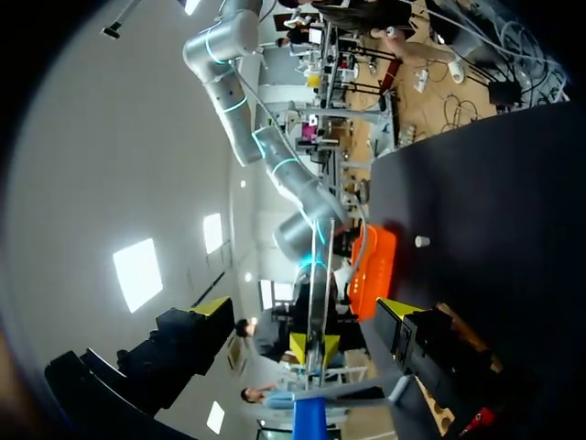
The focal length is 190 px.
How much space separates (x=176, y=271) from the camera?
2.083m

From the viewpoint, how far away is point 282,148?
21.88 inches

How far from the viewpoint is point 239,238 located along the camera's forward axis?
14.019 ft

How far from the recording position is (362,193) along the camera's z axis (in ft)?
7.937

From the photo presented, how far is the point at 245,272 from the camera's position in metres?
4.620

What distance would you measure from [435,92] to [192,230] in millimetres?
3280

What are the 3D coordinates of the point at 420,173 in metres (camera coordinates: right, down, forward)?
(0.258, -0.122, 0.358)

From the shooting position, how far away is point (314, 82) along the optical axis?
3756mm

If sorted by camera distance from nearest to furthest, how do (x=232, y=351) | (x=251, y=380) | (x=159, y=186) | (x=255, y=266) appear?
(x=159, y=186), (x=232, y=351), (x=251, y=380), (x=255, y=266)

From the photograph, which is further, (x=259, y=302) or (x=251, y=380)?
(x=259, y=302)

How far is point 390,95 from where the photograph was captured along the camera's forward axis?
1.650m

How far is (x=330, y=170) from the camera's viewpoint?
2.012 metres

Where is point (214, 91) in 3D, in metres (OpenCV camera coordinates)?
(-0.238, -0.373, 0.387)

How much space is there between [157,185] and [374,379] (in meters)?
2.445

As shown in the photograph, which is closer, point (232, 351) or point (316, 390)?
point (316, 390)

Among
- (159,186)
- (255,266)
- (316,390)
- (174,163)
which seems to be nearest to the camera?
(316,390)

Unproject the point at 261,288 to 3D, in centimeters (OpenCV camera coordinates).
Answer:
(-129.1, 182.8, 578.9)

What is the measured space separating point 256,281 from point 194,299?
314.8 cm

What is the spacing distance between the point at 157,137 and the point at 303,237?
2.267 metres

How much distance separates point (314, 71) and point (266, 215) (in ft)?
12.803

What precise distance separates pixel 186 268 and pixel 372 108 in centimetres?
331.0

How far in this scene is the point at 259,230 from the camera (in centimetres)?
540.8

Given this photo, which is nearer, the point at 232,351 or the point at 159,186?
the point at 159,186
